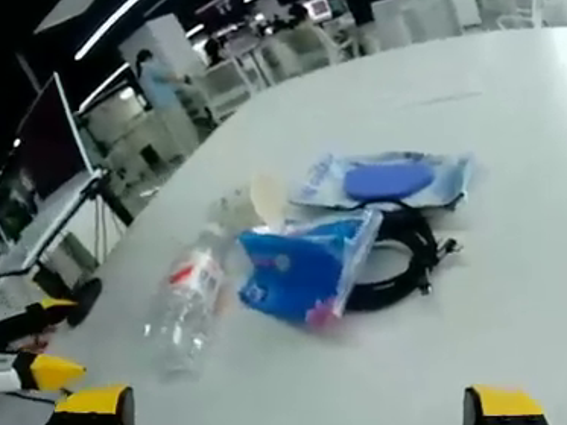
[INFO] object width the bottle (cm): 5.9
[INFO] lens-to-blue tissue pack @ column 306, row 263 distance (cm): 27.9
